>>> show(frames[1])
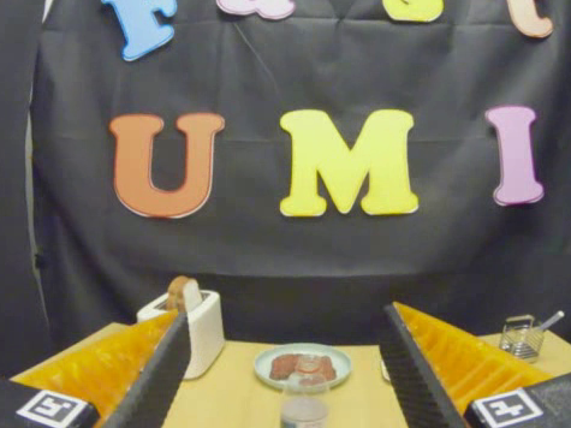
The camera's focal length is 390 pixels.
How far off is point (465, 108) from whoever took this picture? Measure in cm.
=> roughly 94.7 cm
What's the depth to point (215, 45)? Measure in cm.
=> roughly 97.5 cm
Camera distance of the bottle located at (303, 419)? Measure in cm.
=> roughly 42.6 cm
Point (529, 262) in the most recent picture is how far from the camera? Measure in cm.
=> roughly 92.2 cm
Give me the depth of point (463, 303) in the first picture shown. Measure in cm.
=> roughly 92.9 cm
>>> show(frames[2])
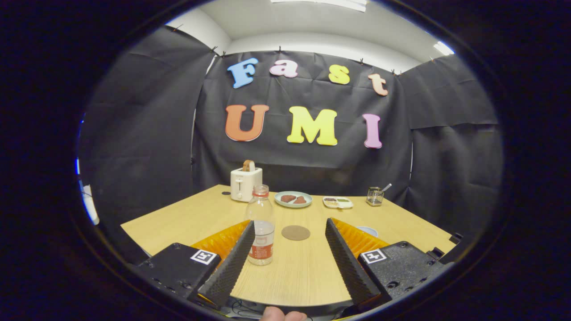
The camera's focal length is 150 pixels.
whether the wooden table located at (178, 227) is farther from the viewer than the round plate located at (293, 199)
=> no
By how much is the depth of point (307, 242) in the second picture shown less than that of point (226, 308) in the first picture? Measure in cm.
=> 58.3 cm
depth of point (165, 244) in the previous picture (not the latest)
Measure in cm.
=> roughly 96.0 cm
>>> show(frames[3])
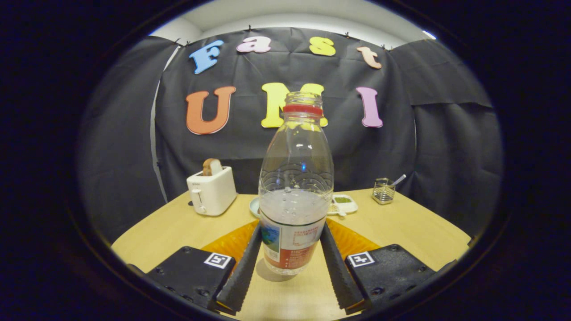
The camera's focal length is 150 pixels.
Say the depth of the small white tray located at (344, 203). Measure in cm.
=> roughly 50.6 cm
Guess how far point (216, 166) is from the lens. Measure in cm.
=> roughly 52.6 cm
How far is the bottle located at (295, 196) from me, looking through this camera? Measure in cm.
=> roughly 9.6 cm
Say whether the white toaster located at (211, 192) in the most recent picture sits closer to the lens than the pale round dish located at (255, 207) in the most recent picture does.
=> yes
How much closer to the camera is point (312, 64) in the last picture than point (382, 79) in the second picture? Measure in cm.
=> 28.6 cm
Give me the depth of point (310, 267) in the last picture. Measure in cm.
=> roughly 23.6 cm
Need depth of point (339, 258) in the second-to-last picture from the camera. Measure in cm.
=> roughly 8.7 cm
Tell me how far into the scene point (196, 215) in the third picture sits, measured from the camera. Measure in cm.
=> roughly 43.0 cm
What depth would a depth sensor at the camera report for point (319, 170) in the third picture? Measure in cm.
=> roughly 9.9 cm
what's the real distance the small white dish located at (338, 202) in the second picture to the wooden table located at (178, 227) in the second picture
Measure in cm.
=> roughly 69.9 cm
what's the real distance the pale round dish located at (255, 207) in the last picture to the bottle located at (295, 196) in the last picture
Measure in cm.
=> roughly 46.0 cm
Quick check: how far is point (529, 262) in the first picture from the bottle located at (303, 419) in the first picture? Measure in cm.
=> roughly 81.7 cm
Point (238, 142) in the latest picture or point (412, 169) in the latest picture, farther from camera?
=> point (412, 169) in the latest picture
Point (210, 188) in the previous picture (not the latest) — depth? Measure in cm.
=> roughly 79.0 cm
